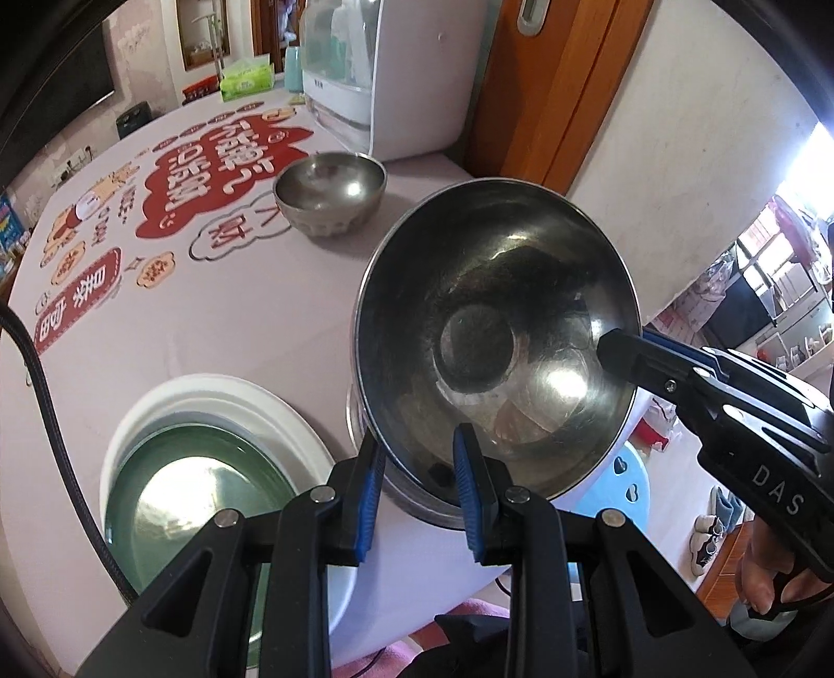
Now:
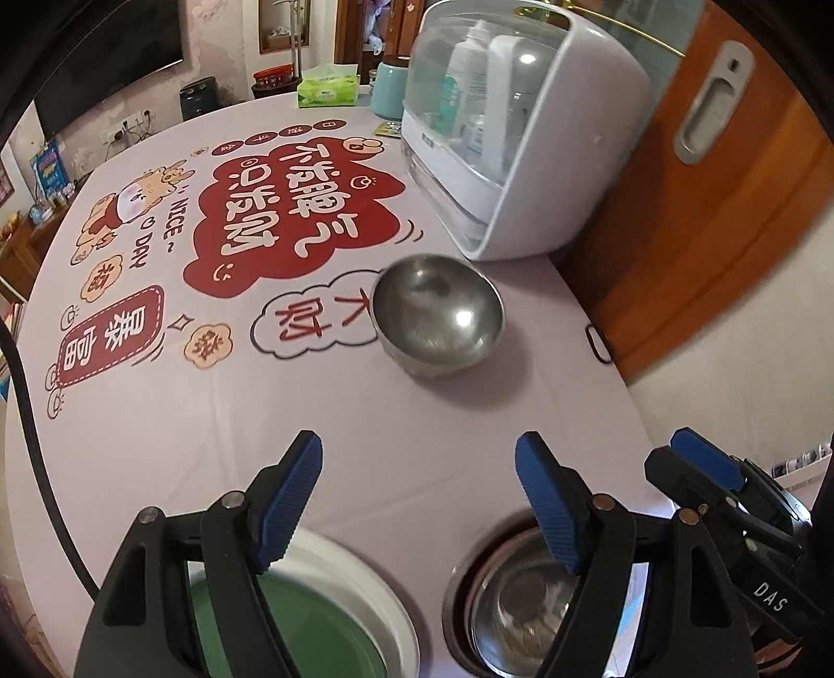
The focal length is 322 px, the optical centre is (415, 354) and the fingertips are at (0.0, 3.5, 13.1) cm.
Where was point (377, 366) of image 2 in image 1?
[289, 245]
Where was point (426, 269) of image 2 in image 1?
[318, 162]
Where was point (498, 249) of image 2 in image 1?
[387, 145]
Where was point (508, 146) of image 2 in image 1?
[370, 62]
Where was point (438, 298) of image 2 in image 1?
[329, 178]
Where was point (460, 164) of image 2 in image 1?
[342, 88]
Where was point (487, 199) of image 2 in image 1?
[365, 105]
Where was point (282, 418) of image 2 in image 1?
[213, 299]
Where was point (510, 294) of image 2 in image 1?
[405, 180]
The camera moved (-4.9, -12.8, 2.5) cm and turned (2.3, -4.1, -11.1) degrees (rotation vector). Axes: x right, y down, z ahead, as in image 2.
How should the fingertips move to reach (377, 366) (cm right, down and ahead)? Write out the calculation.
Match in image 1: (289, 245)
Lens distortion: too large to triangulate
Depth by eye ~ 28.0 cm
Right of the camera = (x - centre x) * depth / focal length = (377 - 415) * 28.0 / 322 = -3.3 cm
Down from the camera = (y - centre y) * depth / focal length = (366 - 354) * 28.0 / 322 = 1.0 cm
Offset = (right, down, depth) - fingertips = (-3.3, 1.0, 28.0) - (0.0, 3.5, 13.1) = (-3.3, -2.5, 14.9) cm
Between the fingers? no
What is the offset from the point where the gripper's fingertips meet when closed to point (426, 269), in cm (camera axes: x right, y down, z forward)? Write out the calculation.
Match in image 1: (318, 162)
Lens distortion: too large to triangulate
Depth by eye ~ 27.1 cm
Right of the camera = (x - centre x) * depth / focal length = (426 - 415) * 27.1 / 322 = 0.9 cm
Down from the camera = (y - centre y) * depth / focal length = (269 - 354) * 27.1 / 322 = -7.2 cm
Offset = (right, down, depth) - fingertips = (0.9, -7.2, 27.1) - (0.0, 3.5, 13.1) = (0.9, -10.7, 14.0) cm
Between the fingers? no
